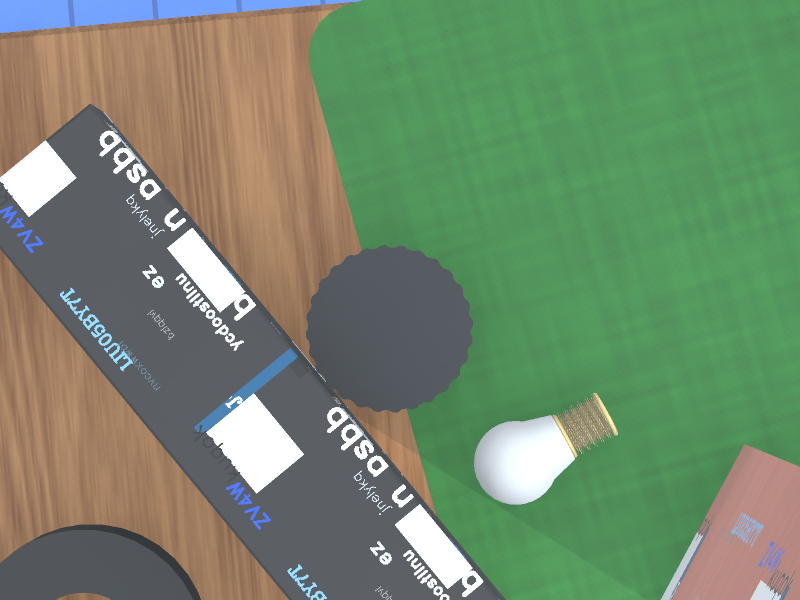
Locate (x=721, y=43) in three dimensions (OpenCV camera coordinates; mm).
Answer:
(91, -73, 774)

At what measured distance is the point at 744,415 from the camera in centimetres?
77.4

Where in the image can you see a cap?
(389, 328)

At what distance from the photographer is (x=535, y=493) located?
756 millimetres

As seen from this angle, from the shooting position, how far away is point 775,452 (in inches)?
30.47

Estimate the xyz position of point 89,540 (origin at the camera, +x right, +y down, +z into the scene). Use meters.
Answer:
(-0.086, 0.066, 0.755)

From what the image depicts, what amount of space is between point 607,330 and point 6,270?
0.561ft

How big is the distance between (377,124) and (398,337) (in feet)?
0.208

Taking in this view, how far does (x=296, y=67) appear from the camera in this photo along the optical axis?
2.540 ft

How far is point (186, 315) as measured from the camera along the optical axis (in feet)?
2.412

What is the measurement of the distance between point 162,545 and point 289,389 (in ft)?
0.232

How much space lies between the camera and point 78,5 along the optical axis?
1.498 m

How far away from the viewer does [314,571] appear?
0.735m

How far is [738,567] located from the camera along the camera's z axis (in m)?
0.676
